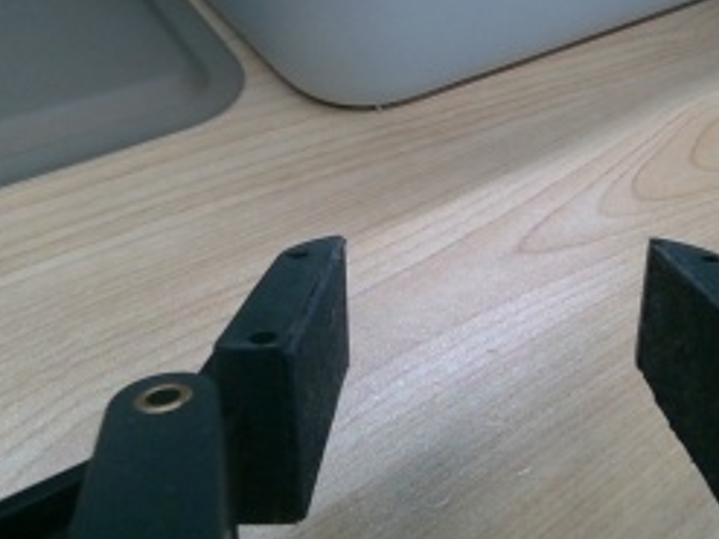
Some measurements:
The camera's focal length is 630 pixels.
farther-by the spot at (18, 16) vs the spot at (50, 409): 8.5 centimeters
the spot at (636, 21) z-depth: 24.9 centimeters
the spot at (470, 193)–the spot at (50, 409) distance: 11.3 centimeters
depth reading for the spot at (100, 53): 20.7 centimeters
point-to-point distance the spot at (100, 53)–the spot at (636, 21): 20.3 centimeters
